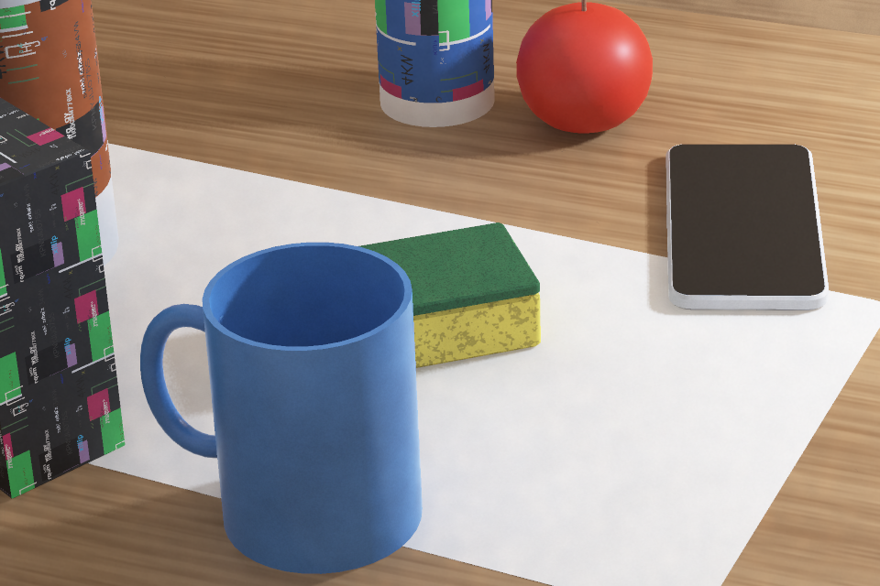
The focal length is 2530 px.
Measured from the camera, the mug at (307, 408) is 102 cm away.
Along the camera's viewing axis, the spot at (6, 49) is 120 cm out.
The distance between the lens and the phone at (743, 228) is 128 cm.
